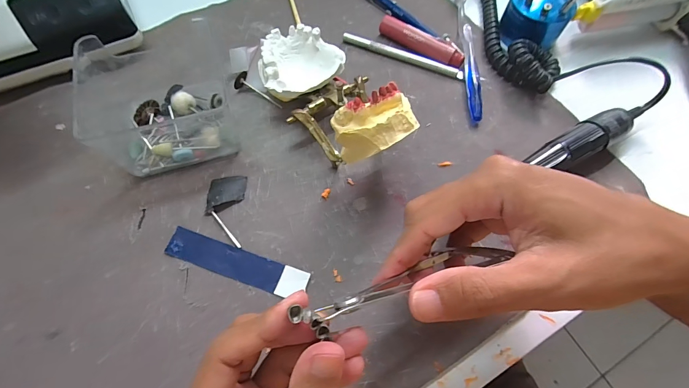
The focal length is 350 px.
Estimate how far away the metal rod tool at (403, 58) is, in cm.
33.0
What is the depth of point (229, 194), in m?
0.26
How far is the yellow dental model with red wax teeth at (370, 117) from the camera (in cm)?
21.8
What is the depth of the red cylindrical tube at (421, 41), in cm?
33.1
